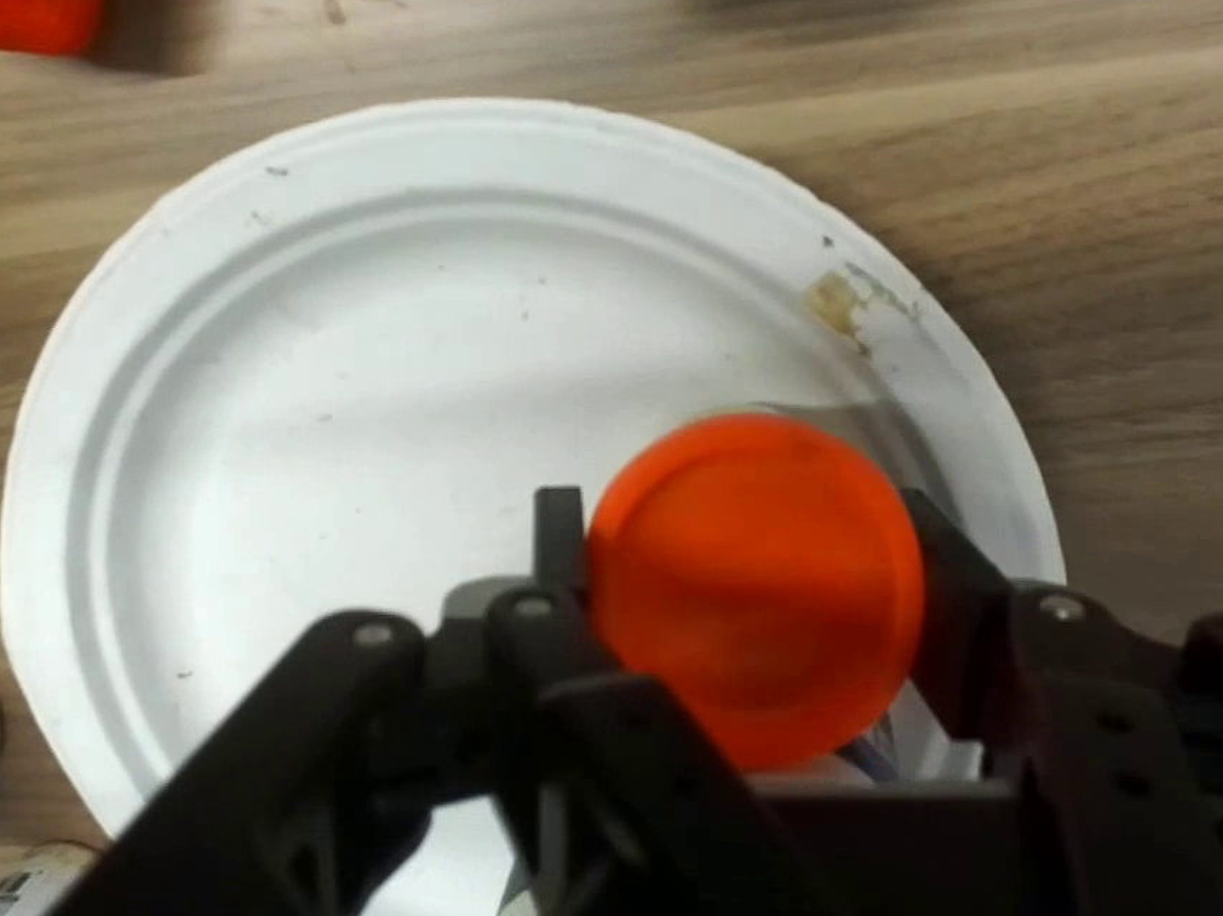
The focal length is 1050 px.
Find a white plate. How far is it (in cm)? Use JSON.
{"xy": [458, 286], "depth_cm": 20.7}
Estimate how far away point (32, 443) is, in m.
0.217
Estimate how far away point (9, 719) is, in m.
0.268
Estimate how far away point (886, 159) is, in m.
0.189
